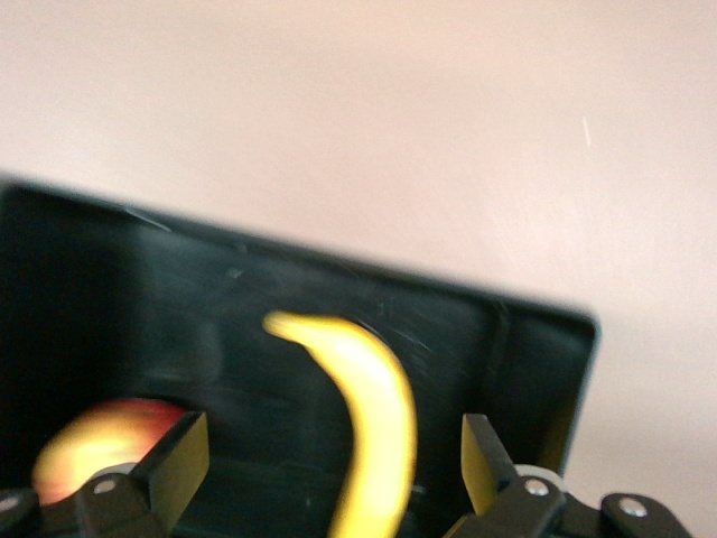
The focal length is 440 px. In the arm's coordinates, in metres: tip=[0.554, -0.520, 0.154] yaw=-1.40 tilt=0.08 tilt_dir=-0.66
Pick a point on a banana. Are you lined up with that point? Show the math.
Banana: at (370, 376)
Going straight down, the gripper lands at: (336, 355)
Gap right in the image ~ 0.024 m
Gap up in the image ~ -0.014 m
Image right, in the arm's axes = (cos(yaw), sin(yaw)) = (cos(-1.40), sin(-1.40)) = (0.170, -0.985)
Image up, in the arm's axes = (-sin(yaw), cos(yaw)) = (0.985, 0.170)
Move = gap right * image right + gap up * image up = 0.024 * (0.170, -0.985) + (-0.014) * (0.985, 0.170) = (-0.010, -0.026) m
New position = tip + move = (0.554, -0.520) + (-0.010, -0.026) = (0.544, -0.546) m
Length of the move = sqrt((-0.010)**2 + (-0.026)**2) = 0.028 m
Lined up (within 0.02 m)? 0.028 >= 0.02, so no
